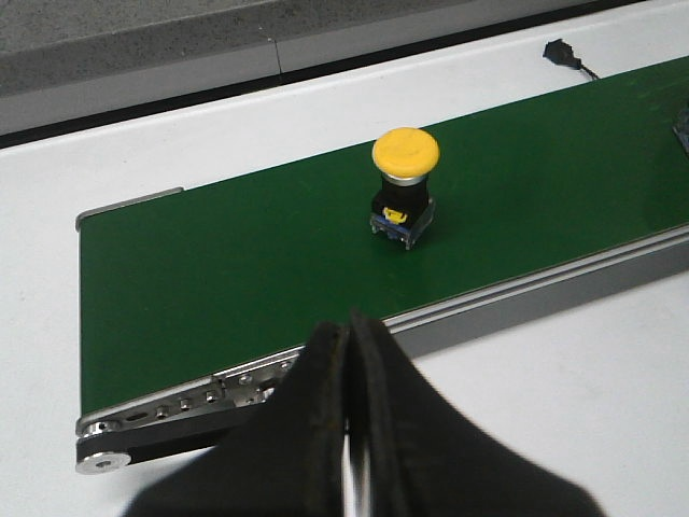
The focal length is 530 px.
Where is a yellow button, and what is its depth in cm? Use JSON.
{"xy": [405, 153], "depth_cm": 28.9}
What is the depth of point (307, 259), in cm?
35.0
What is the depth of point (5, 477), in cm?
34.4
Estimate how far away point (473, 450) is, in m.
0.068
